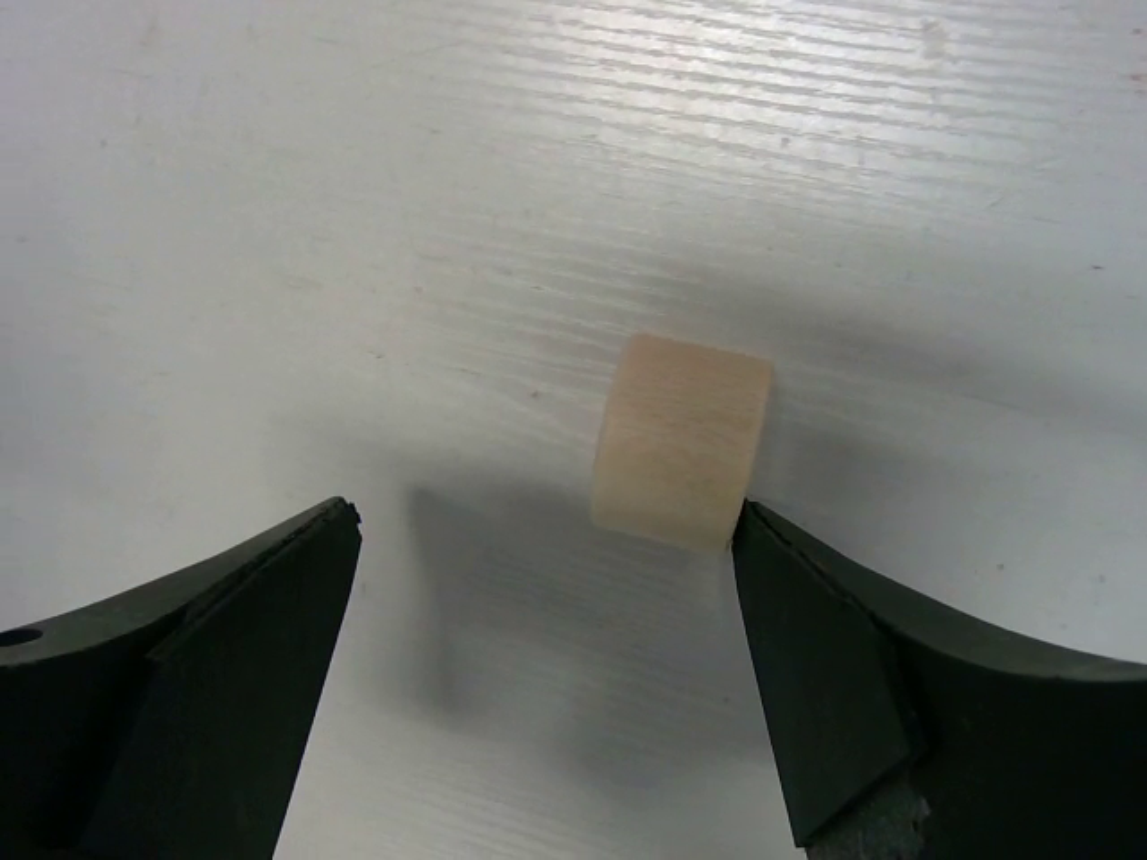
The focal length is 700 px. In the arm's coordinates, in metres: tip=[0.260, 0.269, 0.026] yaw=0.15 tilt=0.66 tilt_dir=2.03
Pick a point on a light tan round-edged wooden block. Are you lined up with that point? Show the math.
Light tan round-edged wooden block: at (683, 420)
Going straight down, the gripper lands at: (561, 496)
Gap right in the image: about 0.028 m
Gap up in the image: about 0.025 m
Image right, in the arm's axes = (cos(yaw), sin(yaw)) = (cos(0.15), sin(0.15)) = (0.989, 0.149)
Image up, in the arm's axes = (-sin(yaw), cos(yaw)) = (-0.149, 0.989)
Move = gap right * image right + gap up * image up = 0.028 * (0.989, 0.149) + 0.025 * (-0.149, 0.989) = (0.024, 0.029) m
Goal = tip + move = (0.260, 0.269) + (0.024, 0.029) = (0.284, 0.298) m
Distance to move = sqrt(0.024^2 + 0.029^2) = 0.038 m
Lined up (within 0.02 m)? 0.038 >= 0.02, so no
